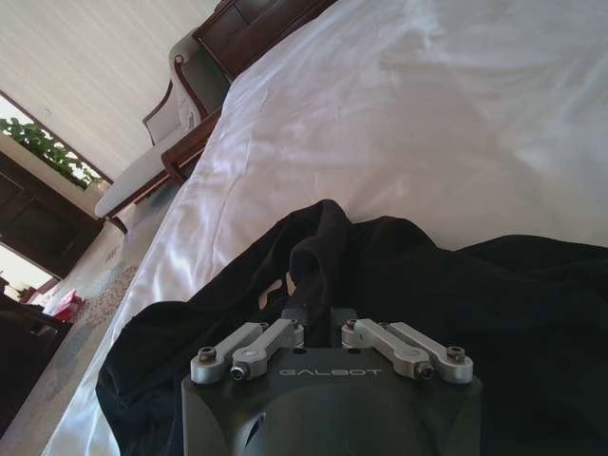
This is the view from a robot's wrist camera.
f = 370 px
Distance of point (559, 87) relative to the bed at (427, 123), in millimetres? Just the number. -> 131
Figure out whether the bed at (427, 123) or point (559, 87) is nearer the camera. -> point (559, 87)
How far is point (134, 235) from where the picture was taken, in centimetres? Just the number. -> 355
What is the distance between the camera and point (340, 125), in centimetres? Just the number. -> 58
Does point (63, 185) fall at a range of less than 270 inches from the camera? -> Yes.
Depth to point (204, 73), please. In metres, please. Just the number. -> 2.96
